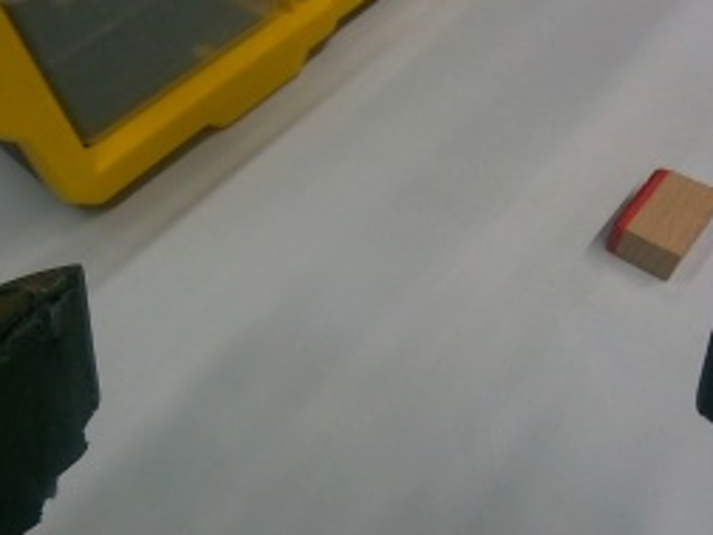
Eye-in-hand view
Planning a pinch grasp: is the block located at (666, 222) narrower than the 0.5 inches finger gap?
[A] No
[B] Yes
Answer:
A
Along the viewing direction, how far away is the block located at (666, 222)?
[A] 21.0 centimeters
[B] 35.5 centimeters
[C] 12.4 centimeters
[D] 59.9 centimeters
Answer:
A
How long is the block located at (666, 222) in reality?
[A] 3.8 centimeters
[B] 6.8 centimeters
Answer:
A
